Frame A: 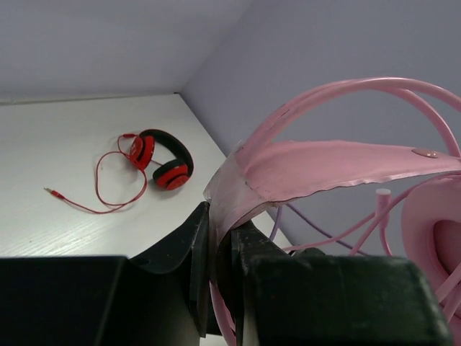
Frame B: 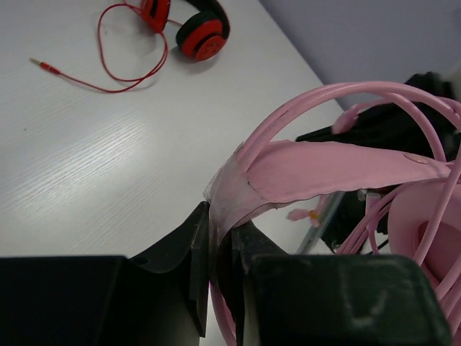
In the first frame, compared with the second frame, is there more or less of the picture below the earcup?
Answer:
less
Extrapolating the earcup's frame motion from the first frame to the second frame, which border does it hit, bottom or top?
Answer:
top
